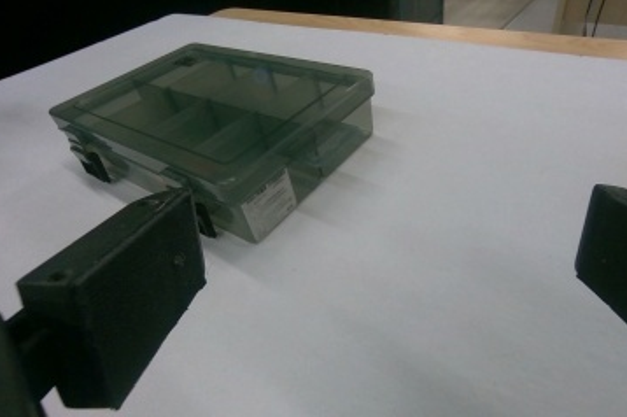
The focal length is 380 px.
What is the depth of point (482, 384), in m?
0.144
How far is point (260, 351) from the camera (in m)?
0.164
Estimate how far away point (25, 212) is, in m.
0.261
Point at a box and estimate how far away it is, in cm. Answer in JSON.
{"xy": [235, 123], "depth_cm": 23.0}
